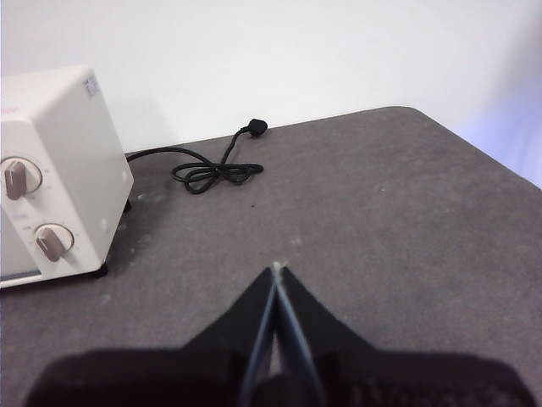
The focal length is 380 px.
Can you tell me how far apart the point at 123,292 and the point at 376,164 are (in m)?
0.407

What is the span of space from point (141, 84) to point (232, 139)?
19.3 cm

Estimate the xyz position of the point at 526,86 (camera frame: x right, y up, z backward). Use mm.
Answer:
(536, 251, -826)

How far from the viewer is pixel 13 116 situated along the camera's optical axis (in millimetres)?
327

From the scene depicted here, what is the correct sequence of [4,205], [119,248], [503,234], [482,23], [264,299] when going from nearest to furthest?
[264,299], [4,205], [503,234], [119,248], [482,23]

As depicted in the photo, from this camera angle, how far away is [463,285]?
0.382 meters

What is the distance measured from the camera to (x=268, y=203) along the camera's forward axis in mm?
552

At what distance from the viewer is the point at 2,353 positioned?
0.371 meters

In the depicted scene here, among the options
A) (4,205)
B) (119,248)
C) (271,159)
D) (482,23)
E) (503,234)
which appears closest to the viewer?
(4,205)

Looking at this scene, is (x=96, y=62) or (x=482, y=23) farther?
(x=482, y=23)

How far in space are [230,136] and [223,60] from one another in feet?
0.486

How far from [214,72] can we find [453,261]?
1.722 ft

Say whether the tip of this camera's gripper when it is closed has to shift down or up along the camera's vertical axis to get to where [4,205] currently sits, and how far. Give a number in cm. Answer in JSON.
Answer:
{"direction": "up", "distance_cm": 2.3}

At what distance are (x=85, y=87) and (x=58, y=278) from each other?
0.230 metres

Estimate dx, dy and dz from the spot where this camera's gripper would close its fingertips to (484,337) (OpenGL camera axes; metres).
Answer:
(0.179, -0.091, -0.198)

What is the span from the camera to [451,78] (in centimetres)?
78.9

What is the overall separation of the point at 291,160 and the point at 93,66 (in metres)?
0.386

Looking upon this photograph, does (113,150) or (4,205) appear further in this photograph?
(113,150)

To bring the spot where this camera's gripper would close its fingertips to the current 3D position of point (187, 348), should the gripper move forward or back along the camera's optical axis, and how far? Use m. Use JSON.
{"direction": "back", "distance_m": 0.057}

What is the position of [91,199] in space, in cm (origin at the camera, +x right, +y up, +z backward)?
(-20.2, 0.3, -41.6)

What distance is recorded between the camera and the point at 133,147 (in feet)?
2.528

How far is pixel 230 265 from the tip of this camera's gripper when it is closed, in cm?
31.9

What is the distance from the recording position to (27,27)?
2.050 ft

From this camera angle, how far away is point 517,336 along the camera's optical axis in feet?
1.079

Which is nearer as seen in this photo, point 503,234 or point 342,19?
point 503,234

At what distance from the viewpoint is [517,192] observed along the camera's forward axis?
503 millimetres

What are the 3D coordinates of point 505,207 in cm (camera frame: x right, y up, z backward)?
(28.4, -0.6, -48.0)
